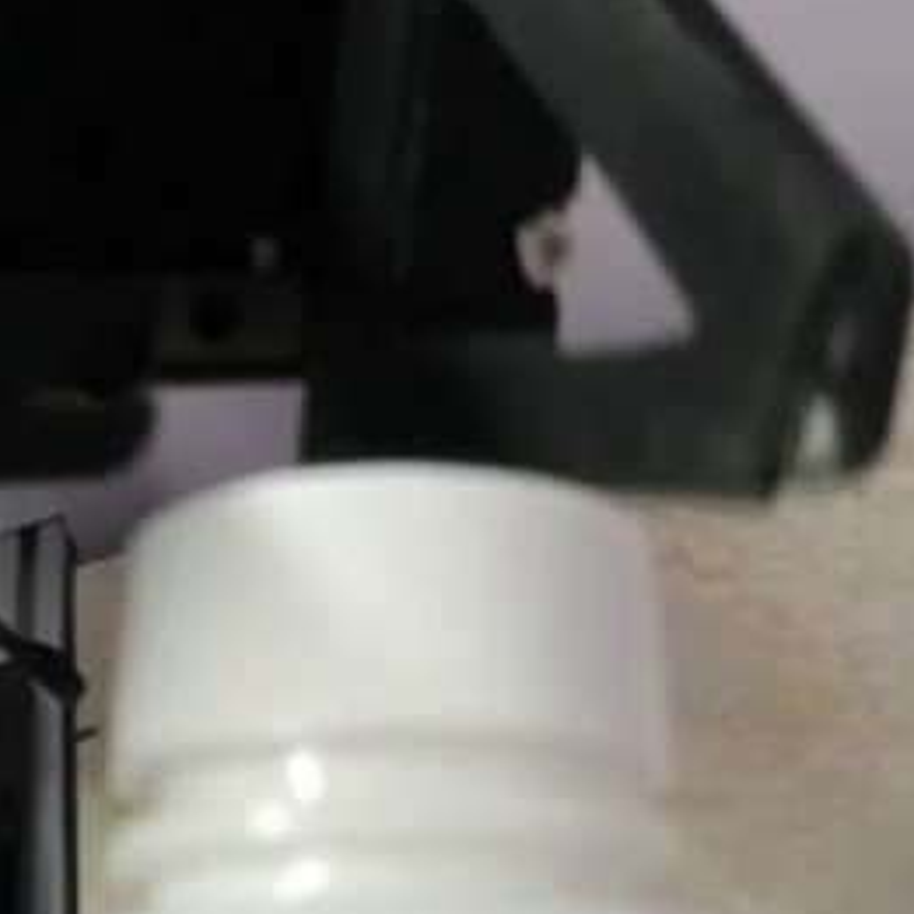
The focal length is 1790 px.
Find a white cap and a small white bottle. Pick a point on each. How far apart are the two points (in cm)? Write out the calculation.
White cap: pixel (309, 604), depth ≈ 8.1 cm
Small white bottle: pixel (397, 838), depth ≈ 7.4 cm
Offset across the image ≈ 0.9 cm
Depth offset = 8.1 - 7.4 = 0.7 cm
Distance = √(offset across the image² + depth offset²) = √(0.9² + 0.7²) = 1.1 cm
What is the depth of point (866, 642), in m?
0.540
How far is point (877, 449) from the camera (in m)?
0.098
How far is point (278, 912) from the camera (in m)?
0.072
